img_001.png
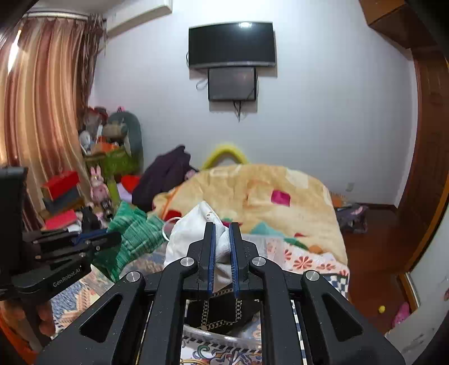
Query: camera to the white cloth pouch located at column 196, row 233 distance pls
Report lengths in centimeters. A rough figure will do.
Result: Approximately 13 cm
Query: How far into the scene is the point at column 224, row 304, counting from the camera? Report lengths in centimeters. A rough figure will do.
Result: Approximately 18 cm
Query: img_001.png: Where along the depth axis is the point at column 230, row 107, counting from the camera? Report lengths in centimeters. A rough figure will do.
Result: Approximately 138 cm
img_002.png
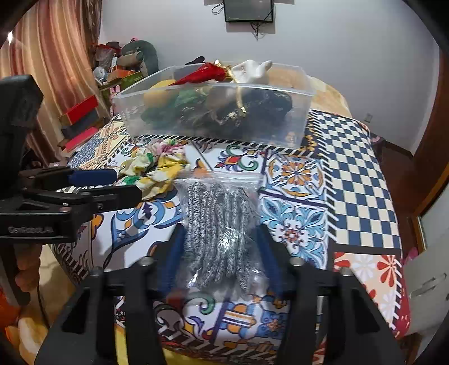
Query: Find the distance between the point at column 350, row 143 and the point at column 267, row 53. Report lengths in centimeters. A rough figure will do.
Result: Approximately 144 cm
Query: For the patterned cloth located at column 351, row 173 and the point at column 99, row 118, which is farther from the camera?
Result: The point at column 99, row 118
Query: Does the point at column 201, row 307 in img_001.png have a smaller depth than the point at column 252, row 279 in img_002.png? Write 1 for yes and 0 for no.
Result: 0
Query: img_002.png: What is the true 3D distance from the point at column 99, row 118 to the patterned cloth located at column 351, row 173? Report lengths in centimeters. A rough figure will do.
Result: Approximately 135 cm
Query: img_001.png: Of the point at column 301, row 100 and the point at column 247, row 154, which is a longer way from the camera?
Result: The point at column 247, row 154
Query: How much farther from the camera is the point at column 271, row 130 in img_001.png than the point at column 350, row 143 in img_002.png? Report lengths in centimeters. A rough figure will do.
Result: 120 cm
